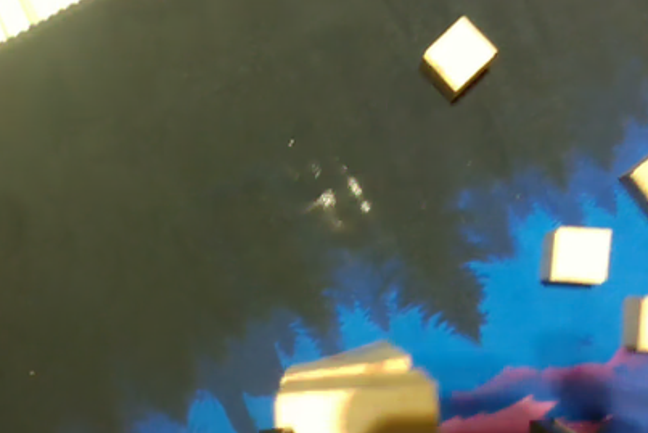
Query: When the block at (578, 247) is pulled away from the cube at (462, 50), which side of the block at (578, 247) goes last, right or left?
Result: left
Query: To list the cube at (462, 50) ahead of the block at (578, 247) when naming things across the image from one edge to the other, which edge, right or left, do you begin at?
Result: left
